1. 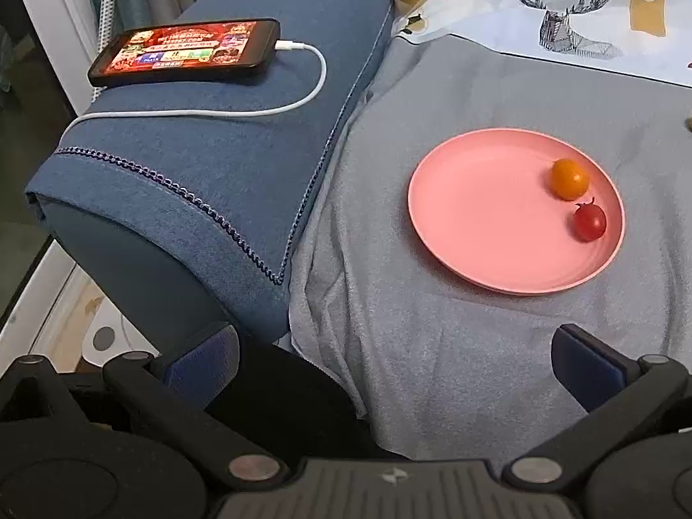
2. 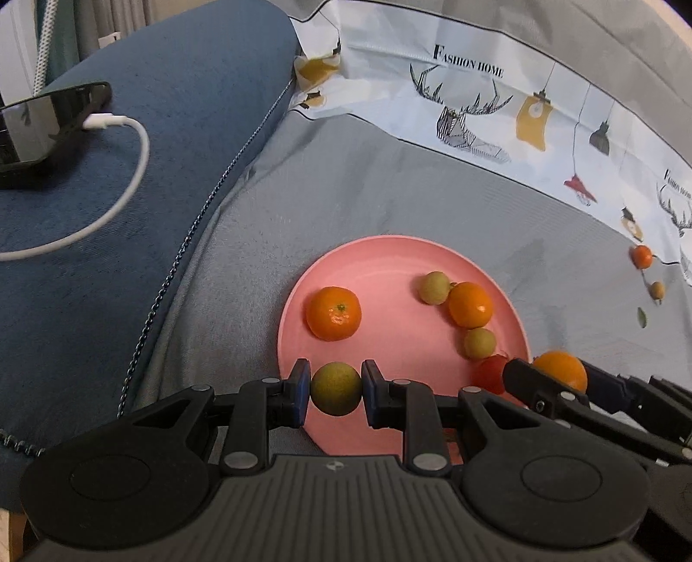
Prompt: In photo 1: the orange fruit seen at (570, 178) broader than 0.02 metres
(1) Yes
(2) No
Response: 1

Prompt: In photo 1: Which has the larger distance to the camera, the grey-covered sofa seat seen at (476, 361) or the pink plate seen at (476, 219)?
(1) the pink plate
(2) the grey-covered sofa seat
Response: 1

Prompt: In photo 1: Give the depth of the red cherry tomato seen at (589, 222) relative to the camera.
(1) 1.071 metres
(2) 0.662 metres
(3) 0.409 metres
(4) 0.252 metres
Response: 3

